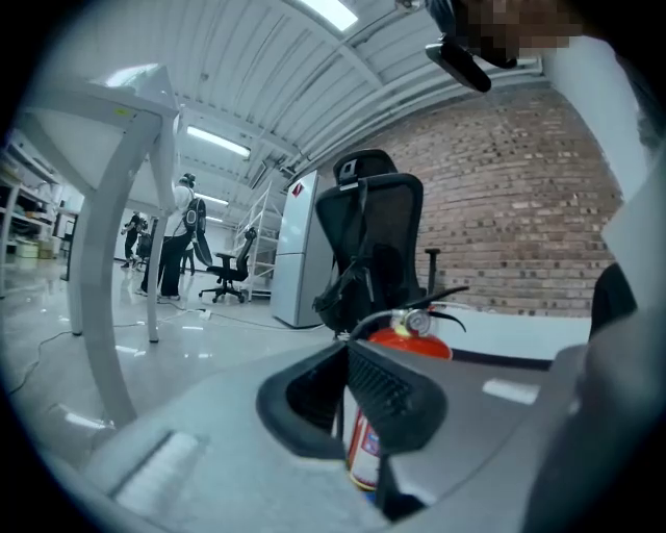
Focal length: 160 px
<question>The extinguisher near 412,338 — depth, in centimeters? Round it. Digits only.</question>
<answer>18</answer>
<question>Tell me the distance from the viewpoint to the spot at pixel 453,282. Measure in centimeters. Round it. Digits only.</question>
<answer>95</answer>
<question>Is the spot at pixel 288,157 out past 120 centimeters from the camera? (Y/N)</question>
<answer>Y</answer>
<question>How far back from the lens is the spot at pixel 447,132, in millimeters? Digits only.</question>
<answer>1039</answer>
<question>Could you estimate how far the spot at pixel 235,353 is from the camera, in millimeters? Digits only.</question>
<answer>701</answer>
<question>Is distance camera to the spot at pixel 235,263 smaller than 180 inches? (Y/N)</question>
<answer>Y</answer>
